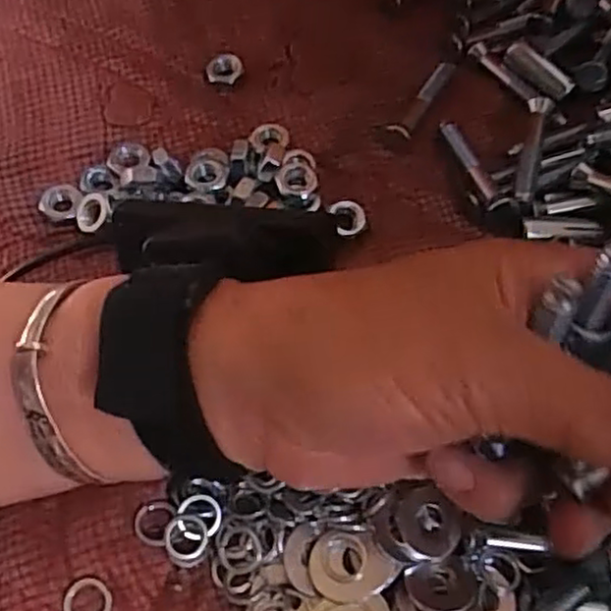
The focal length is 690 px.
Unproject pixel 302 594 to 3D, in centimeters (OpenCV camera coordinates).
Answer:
(-0.1, 8.8, 21.0)

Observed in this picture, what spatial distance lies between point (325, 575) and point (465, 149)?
0.180 metres

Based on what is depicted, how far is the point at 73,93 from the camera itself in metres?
0.305

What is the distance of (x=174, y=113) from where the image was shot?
30.8 centimetres

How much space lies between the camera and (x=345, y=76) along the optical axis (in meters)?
0.318

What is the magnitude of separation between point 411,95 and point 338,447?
0.625ft

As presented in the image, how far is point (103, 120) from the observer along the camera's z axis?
299 mm

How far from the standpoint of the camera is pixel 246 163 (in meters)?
0.278

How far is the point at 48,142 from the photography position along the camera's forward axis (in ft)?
0.964

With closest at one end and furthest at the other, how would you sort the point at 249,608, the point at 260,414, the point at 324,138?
the point at 260,414 → the point at 249,608 → the point at 324,138

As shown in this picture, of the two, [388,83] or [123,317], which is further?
[388,83]

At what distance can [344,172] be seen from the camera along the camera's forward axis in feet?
0.960

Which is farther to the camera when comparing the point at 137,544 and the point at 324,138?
the point at 324,138

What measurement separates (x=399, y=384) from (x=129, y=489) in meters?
0.113

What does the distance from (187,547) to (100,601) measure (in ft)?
0.096

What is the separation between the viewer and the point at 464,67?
0.325 meters

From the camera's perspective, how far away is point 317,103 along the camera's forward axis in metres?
0.312

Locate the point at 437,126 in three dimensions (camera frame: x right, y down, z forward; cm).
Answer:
(5.8, -7.8, 30.3)

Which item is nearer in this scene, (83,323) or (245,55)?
(83,323)

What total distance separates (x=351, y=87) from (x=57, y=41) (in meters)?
0.136

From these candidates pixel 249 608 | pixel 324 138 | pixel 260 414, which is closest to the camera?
pixel 260 414

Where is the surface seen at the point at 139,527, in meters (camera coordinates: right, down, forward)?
(-0.053, 0.070, 0.220)
